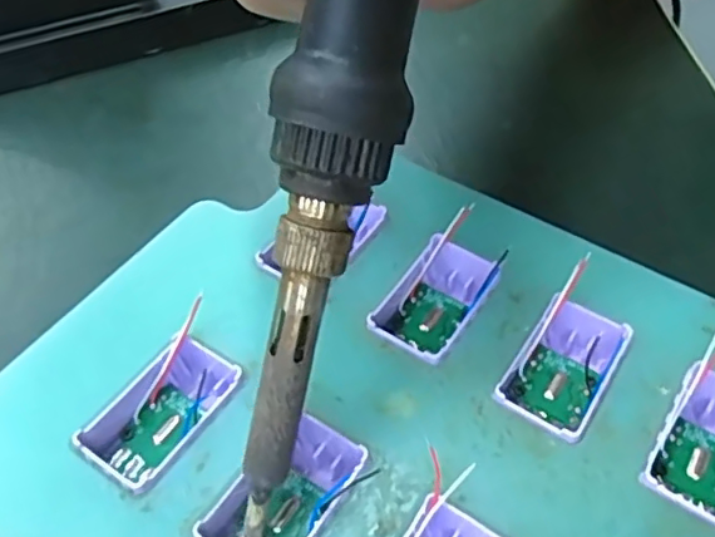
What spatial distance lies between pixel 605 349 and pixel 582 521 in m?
0.044

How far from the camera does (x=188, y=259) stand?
171 mm

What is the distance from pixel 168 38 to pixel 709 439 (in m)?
0.229

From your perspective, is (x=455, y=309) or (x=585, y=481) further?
(x=455, y=309)

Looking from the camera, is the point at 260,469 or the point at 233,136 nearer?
the point at 260,469

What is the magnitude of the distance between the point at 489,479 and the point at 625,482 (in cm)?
2.6

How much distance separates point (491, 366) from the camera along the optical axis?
0.151 meters

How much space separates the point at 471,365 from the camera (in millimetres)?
151

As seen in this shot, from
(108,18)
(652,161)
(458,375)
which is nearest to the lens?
(458,375)

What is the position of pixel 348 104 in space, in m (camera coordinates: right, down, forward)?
(-0.001, -0.025, 0.107)

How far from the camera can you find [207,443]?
0.142 m

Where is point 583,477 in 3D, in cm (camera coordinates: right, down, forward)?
(4.3, 4.0, 13.5)

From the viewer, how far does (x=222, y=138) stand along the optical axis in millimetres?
244

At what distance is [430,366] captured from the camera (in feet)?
0.495

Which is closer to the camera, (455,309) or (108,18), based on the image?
(455,309)

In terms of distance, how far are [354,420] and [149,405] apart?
46mm

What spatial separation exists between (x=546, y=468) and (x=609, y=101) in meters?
0.160

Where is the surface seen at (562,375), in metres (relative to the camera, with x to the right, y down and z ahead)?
(0.046, 0.024, 0.157)

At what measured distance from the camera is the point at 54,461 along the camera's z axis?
0.460 ft

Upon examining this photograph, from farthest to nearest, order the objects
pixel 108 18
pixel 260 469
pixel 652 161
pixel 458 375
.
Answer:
pixel 108 18, pixel 652 161, pixel 458 375, pixel 260 469

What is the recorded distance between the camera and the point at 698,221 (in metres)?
0.213

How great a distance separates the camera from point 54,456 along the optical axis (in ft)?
0.462

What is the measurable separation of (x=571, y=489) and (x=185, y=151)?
6.59 inches
